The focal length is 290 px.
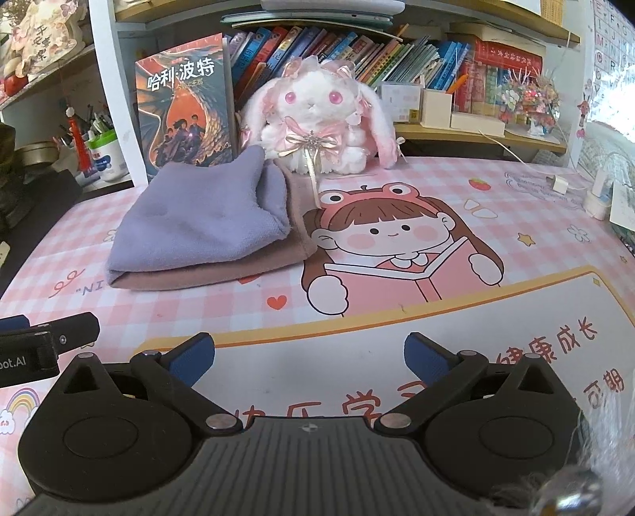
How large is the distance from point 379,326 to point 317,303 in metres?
0.054

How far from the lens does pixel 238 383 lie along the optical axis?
189 millimetres

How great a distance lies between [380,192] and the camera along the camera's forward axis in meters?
0.371

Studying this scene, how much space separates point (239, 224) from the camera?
235 millimetres

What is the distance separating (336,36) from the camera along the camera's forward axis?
1.300ft

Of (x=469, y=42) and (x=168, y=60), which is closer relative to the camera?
(x=168, y=60)

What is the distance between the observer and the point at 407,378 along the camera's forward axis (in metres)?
0.182

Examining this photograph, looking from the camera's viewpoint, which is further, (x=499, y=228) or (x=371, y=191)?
(x=371, y=191)

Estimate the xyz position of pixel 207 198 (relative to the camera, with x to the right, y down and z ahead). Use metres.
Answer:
(-0.105, -0.070, 0.297)

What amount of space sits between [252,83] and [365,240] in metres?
0.347

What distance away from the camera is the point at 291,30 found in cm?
39.3

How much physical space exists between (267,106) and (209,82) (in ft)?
0.313

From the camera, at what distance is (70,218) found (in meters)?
0.419

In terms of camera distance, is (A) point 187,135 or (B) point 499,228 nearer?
(B) point 499,228

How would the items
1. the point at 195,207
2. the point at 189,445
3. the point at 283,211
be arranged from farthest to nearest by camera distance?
1. the point at 195,207
2. the point at 283,211
3. the point at 189,445

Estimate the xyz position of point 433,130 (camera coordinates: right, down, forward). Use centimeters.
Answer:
(23.3, -24.7, 47.0)

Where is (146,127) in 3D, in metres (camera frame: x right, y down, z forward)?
(-0.259, -0.222, 0.392)

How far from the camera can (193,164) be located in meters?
0.388

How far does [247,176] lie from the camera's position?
0.296 meters

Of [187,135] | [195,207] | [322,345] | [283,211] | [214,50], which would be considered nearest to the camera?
[322,345]

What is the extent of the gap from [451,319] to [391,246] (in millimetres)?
101

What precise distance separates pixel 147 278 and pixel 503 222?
0.402 metres

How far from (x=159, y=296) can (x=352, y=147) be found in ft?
1.022
